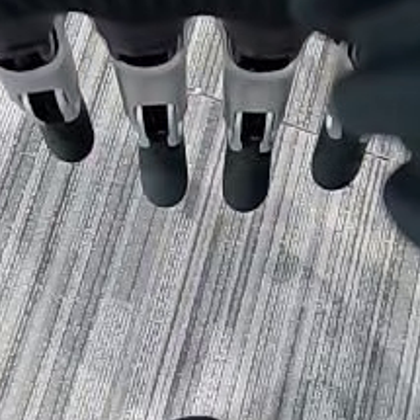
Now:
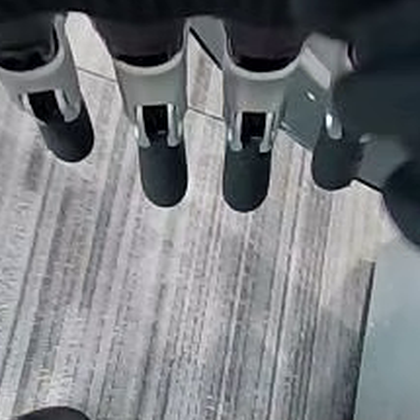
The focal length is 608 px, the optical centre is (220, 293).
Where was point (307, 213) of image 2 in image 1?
out of view
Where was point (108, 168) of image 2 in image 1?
hidden
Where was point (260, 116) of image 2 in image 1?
on the gripper
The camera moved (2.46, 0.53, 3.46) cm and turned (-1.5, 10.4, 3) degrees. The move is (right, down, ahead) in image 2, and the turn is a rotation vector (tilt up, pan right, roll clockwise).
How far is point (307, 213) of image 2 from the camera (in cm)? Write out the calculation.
Match in image 1: out of view, so can't triangulate
Estimated depth ≈ 62.3 cm
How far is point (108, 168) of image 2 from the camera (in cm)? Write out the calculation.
Match in image 1: hidden, so can't triangulate
Estimated depth ≈ 54.9 cm
